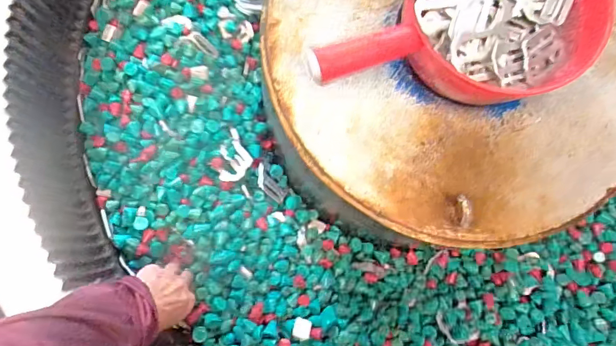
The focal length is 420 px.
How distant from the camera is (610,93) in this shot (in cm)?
44.4

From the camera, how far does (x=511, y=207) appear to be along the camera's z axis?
436 millimetres

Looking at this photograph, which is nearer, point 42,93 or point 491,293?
point 42,93

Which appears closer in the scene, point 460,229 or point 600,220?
point 460,229

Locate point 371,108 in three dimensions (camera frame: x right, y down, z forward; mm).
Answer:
(66, -67, 434)

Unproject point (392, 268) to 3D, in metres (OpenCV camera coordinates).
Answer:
(0.122, 0.138, 0.606)

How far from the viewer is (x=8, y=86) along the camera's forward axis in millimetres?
427

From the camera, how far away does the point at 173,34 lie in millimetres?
562

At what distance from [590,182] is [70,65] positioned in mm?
644

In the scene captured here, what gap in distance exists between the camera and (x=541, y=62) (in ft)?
1.255

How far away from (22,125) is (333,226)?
16.18 inches

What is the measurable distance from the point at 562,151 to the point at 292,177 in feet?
1.131

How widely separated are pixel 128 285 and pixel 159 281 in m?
0.069

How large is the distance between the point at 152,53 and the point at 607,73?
546 mm

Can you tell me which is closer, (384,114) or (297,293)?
(384,114)

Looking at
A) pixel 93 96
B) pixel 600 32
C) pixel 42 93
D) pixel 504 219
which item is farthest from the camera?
pixel 93 96

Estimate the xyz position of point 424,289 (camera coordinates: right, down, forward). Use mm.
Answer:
(162, 164, 587)

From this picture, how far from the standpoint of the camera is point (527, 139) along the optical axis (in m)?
0.443

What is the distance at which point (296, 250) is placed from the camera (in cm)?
57.8

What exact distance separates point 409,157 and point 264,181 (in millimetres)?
222

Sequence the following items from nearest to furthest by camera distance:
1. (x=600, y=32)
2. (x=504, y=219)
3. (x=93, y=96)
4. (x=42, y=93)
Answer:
(x=600, y=32) < (x=504, y=219) < (x=42, y=93) < (x=93, y=96)

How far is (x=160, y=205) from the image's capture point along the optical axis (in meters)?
0.545

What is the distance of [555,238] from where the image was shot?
60.5 centimetres
